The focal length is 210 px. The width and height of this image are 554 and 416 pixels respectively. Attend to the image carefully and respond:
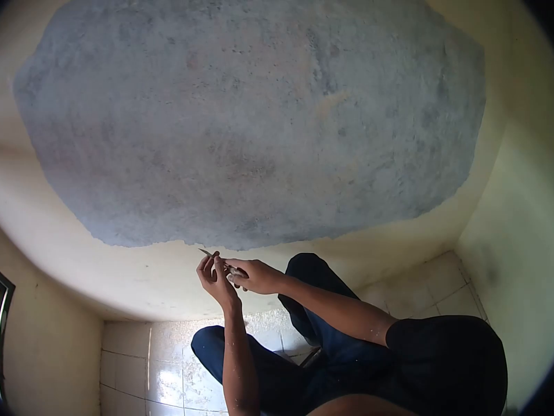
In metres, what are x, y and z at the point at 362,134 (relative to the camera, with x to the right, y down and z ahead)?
(0.206, -0.174, 0.462)

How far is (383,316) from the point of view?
361 millimetres

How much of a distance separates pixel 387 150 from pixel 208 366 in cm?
74.1

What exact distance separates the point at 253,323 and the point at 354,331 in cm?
85.6

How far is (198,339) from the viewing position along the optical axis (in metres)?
0.469

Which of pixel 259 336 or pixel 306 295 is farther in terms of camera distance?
pixel 259 336

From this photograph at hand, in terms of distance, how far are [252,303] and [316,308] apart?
0.770 metres

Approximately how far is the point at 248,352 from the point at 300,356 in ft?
2.135

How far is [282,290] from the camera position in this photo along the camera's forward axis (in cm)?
43.3

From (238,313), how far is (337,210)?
0.403 meters

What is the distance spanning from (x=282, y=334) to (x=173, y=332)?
2.273 ft

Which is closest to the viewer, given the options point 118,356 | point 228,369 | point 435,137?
point 228,369

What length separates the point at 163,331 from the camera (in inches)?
42.22

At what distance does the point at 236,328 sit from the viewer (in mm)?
442

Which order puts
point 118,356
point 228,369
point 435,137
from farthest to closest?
point 118,356 > point 435,137 > point 228,369

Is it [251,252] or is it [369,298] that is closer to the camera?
[251,252]

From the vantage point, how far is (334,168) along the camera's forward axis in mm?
521

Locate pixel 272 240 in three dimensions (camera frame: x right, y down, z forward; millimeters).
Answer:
(-14, 102, 675)

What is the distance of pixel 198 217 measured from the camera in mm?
563

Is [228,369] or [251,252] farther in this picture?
[251,252]

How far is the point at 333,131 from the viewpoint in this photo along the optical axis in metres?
0.450

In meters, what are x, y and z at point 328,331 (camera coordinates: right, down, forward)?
(0.127, 0.296, 0.441)

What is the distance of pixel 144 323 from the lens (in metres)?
1.137
